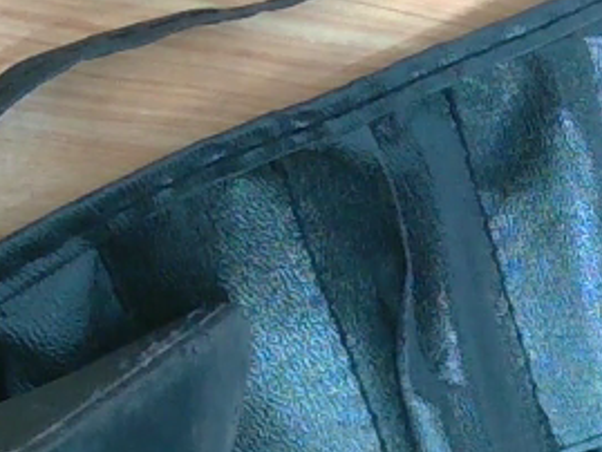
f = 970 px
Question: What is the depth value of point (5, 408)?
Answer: 10.9 centimetres.

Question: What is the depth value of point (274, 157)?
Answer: 15.0 centimetres.

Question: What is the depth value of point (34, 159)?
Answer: 14.0 centimetres.

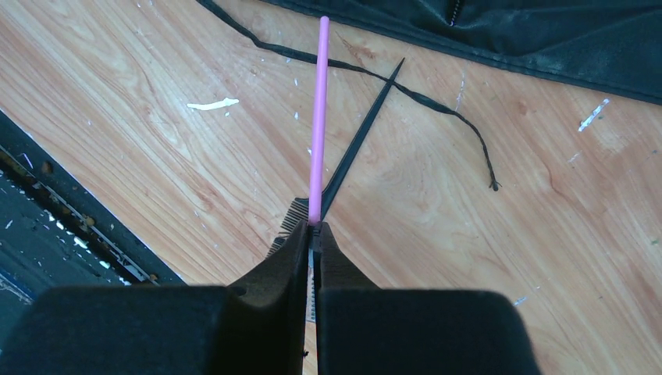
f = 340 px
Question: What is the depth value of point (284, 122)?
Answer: 22.2 centimetres.

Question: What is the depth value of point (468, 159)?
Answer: 22.7 centimetres.

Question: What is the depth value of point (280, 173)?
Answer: 23.0 centimetres.

